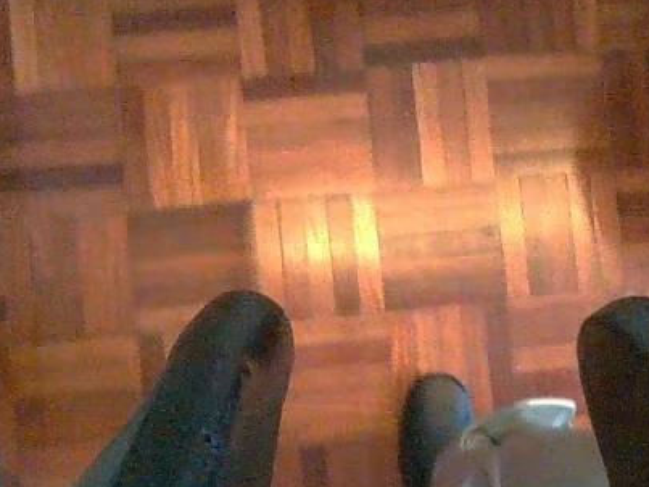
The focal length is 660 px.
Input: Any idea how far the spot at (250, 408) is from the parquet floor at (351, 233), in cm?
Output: 58.0 centimeters.
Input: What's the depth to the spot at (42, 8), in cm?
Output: 68.3 centimeters.
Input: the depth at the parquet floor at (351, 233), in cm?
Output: 65.4 centimeters.
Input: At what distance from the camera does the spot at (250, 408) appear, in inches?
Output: 3.0 inches.
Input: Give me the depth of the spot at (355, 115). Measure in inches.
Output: 26.3 inches.
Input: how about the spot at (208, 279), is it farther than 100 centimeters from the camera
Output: Nope.
